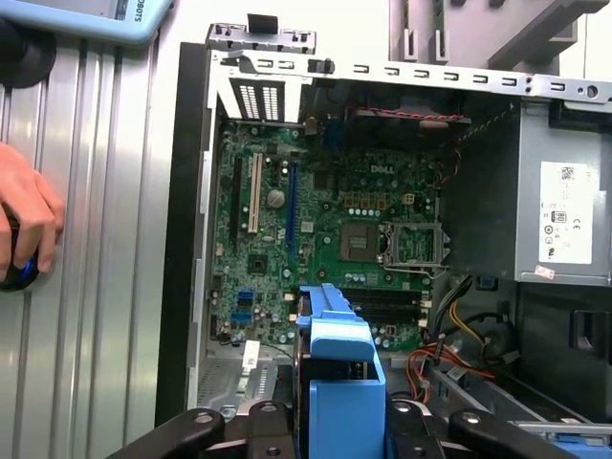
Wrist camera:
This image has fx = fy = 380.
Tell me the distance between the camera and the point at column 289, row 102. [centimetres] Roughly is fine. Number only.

36

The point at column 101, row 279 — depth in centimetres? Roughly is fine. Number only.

43

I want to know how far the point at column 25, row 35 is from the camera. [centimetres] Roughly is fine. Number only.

41

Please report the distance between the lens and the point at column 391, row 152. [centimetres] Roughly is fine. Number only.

43

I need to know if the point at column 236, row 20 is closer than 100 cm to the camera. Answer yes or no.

yes

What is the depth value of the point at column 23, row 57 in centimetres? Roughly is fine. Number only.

41

